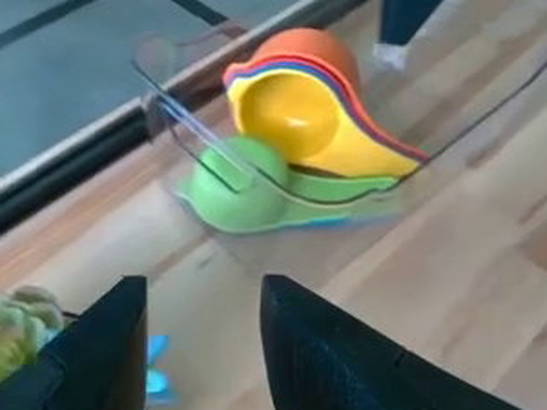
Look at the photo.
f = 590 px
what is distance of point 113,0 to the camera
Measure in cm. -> 206.9 centimeters
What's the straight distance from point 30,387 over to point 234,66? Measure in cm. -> 35.6 centimeters
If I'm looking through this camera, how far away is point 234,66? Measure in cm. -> 39.8 centimeters
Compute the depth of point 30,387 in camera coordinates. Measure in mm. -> 61 millimeters
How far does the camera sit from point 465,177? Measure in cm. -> 45.9 centimeters
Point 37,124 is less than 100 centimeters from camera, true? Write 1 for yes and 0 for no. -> 0
